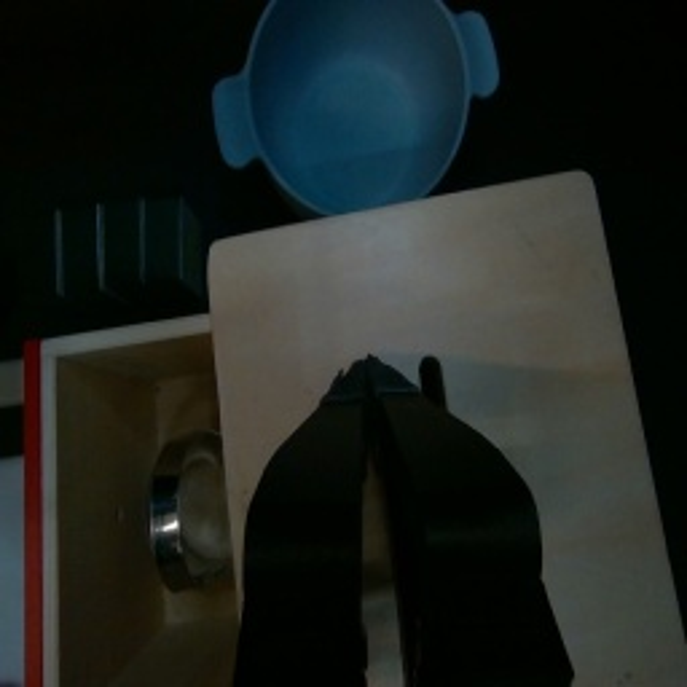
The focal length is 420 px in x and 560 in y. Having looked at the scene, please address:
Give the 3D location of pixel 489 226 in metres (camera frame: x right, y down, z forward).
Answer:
(0.044, -0.026, 0.125)

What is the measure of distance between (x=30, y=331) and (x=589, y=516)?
27.6 centimetres

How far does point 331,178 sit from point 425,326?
0.495 feet

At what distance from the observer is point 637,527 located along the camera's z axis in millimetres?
118

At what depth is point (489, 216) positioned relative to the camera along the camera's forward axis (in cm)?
12.5

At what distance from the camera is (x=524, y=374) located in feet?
0.398

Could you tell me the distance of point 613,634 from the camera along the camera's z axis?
0.116 m

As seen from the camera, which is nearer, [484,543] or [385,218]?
[484,543]

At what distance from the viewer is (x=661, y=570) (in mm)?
117

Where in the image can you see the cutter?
(189,511)

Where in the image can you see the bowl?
(350, 103)

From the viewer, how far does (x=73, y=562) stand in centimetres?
14.8

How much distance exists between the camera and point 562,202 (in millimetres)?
125

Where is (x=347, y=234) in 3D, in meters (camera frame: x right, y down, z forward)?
(0.002, -0.024, 0.125)

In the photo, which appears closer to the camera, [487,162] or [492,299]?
[492,299]

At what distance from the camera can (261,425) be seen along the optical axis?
0.392 feet

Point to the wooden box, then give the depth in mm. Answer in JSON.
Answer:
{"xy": [470, 283], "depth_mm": 123}

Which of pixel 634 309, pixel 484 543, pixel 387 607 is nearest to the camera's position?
pixel 484 543

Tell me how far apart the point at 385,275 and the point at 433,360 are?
23mm

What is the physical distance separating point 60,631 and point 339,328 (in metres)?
0.120
